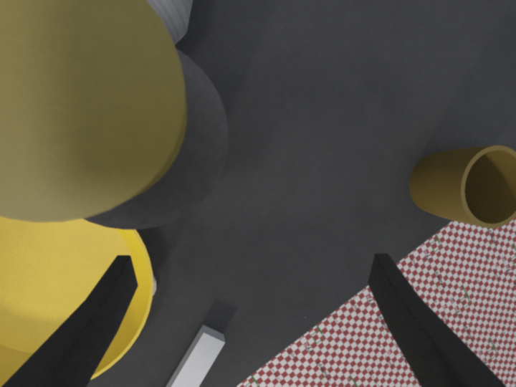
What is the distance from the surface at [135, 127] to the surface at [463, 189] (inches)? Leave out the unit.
8.0
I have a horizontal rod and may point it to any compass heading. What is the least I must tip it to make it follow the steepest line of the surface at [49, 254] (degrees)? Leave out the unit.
0
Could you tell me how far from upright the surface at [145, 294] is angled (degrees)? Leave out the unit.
30
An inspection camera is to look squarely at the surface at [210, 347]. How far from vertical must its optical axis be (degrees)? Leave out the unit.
0
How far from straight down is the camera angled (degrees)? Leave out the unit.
13
